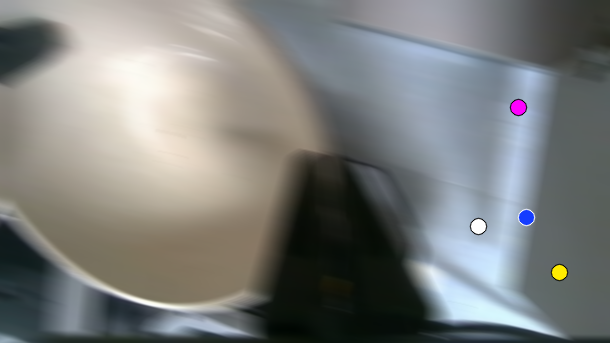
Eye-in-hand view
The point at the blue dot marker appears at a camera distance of 55.0 cm.
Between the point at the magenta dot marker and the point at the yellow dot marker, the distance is 35.9 cm.
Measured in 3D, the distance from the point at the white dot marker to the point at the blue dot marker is 13.5 cm.
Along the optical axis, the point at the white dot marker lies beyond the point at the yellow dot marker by 23.6 cm.
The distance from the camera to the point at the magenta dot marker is 64.9 cm.
